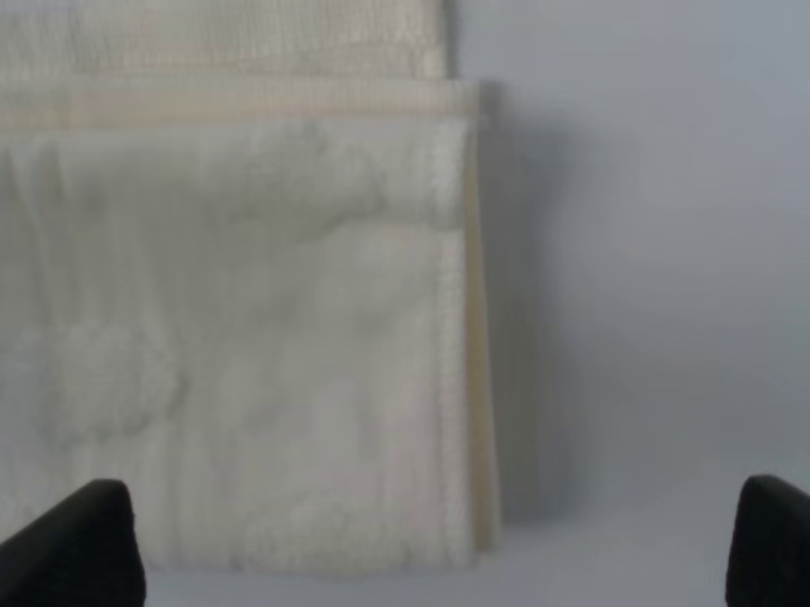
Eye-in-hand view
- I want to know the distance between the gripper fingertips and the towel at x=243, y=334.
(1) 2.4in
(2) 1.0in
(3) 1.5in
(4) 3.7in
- (4)
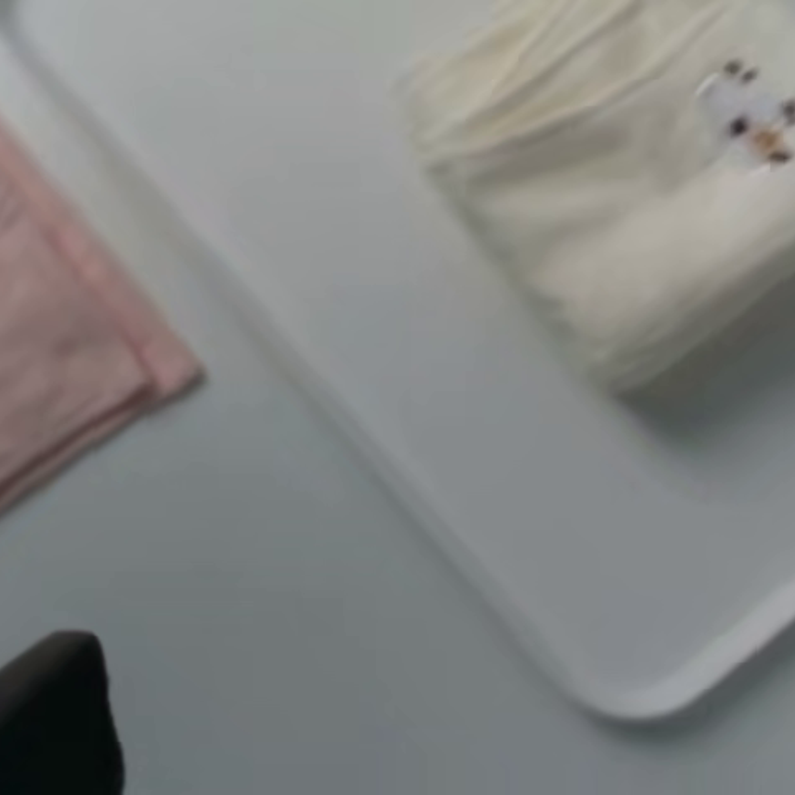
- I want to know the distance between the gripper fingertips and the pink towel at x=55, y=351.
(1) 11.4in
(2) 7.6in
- (1)
